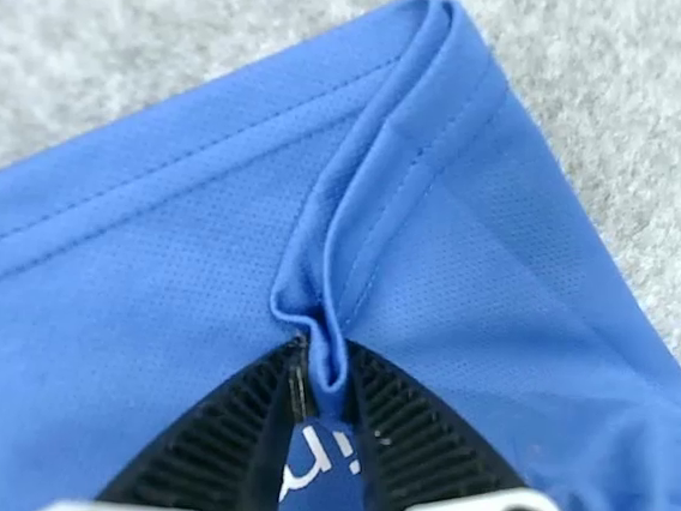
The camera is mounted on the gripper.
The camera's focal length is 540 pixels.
### Find the distance between the spot at pixel (282, 409) and the camera. Report lengths in inches.
4.2 inches.

### The spot at pixel (164, 133) vs the spot at pixel (537, 52), which is nearer the lens?
The spot at pixel (164, 133).

### Find the depth of the spot at pixel (150, 248). Report lengths in inches.
4.1 inches.

